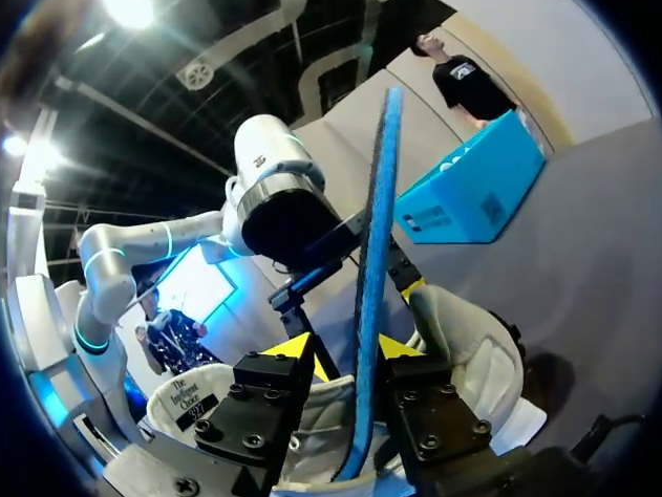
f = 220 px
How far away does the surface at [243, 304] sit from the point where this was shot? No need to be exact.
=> 1.90 m
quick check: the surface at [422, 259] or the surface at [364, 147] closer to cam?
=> the surface at [422, 259]
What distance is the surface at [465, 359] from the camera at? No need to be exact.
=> 0.07 m
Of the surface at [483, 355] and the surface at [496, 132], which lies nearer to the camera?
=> the surface at [483, 355]
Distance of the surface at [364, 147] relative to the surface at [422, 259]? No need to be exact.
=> 1.59 m
